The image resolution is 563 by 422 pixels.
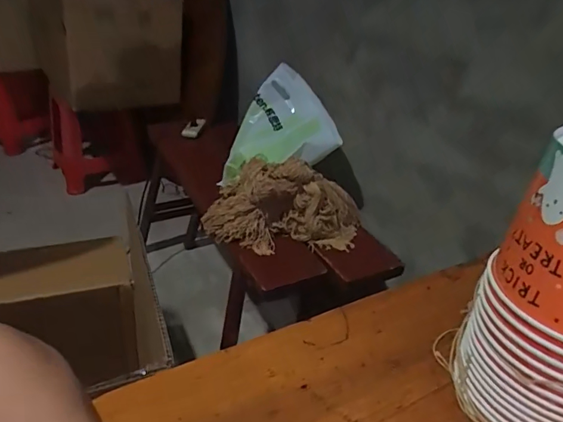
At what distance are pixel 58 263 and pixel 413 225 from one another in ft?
2.86

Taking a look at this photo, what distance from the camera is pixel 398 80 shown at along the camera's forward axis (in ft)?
4.71

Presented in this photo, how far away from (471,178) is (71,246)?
95.3 cm

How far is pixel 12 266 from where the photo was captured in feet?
3.50

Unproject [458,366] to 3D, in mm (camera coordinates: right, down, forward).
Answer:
(183, 161, 469)

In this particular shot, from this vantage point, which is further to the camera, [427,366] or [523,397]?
[427,366]

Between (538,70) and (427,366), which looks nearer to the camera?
(427,366)

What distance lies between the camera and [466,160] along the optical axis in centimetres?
100.9

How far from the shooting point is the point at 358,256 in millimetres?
1053

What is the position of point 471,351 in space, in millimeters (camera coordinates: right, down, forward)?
(186, 138, 445)

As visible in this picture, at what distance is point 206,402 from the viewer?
1.472ft

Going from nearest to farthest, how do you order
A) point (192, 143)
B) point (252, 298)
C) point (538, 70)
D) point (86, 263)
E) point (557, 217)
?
point (557, 217)
point (538, 70)
point (86, 263)
point (252, 298)
point (192, 143)

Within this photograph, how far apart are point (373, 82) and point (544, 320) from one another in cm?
94.0

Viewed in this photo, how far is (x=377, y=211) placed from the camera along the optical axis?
123.4 centimetres

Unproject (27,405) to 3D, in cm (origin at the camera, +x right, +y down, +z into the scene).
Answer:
(-15.1, 11.5, 26.9)

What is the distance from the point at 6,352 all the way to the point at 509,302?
382 millimetres

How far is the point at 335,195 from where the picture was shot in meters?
1.07

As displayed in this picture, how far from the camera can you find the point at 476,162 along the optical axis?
99.1 cm

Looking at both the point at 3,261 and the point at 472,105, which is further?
the point at 3,261

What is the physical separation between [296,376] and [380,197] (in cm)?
81.4

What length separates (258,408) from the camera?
440 mm

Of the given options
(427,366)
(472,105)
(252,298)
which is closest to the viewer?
(427,366)

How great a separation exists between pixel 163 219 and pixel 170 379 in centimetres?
134.5
